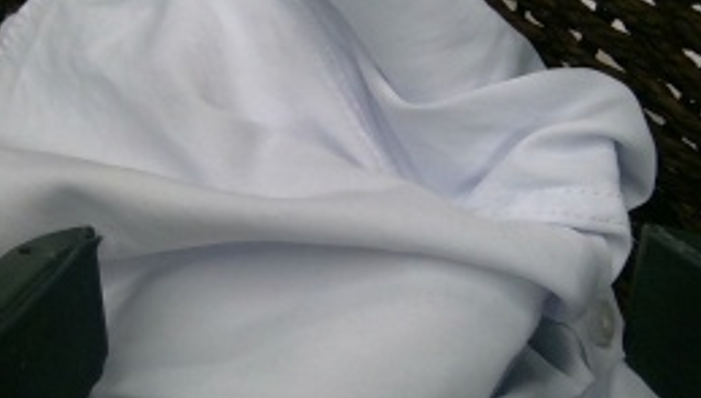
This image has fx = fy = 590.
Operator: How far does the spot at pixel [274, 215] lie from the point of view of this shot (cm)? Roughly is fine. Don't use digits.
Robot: eleven centimetres
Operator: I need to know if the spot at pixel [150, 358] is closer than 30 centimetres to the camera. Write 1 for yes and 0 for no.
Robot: 1
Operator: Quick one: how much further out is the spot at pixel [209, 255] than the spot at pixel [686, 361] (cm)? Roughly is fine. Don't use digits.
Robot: four centimetres
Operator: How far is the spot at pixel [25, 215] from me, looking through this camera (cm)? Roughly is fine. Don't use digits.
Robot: twelve centimetres
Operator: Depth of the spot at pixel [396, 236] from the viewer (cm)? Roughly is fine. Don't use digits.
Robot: eleven centimetres
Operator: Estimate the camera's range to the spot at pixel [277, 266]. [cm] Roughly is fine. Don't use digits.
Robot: thirteen centimetres
